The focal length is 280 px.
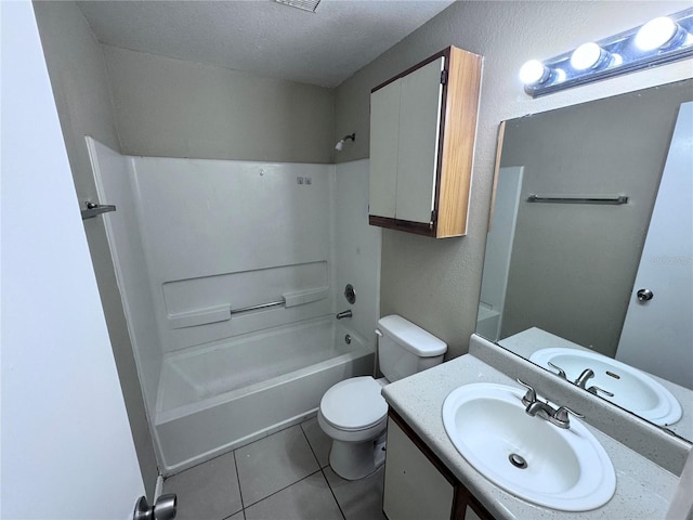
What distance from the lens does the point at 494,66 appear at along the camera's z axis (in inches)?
43.9

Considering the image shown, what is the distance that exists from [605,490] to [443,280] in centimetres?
91

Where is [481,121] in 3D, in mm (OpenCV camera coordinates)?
(576, -589, 1186)

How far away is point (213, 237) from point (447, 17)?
6.42ft

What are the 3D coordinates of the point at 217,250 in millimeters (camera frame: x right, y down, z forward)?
(-1010, -72, 2168)

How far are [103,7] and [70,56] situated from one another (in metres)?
0.36

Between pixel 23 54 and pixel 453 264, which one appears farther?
pixel 453 264

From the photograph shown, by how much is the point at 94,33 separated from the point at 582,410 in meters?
2.82

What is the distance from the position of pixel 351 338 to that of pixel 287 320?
0.63 meters

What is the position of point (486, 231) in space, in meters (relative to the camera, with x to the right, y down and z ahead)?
(0.62, -0.13, 1.23)

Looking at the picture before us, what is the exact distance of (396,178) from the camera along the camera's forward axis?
138cm

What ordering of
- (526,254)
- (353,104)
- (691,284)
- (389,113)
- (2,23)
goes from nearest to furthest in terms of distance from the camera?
1. (2,23)
2. (691,284)
3. (526,254)
4. (389,113)
5. (353,104)

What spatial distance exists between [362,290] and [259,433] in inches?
47.2

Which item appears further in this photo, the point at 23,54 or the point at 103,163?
the point at 103,163

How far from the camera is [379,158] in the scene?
1477 millimetres

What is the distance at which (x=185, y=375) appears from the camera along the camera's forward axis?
6.96 feet

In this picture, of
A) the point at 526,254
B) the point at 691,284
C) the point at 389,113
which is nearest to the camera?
the point at 691,284

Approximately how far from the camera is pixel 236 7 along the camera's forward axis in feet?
4.19

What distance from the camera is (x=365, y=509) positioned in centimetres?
142

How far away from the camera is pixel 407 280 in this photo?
1703 millimetres

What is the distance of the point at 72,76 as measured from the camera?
1110mm

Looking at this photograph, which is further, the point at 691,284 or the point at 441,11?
the point at 441,11

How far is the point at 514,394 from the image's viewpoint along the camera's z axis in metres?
1.03
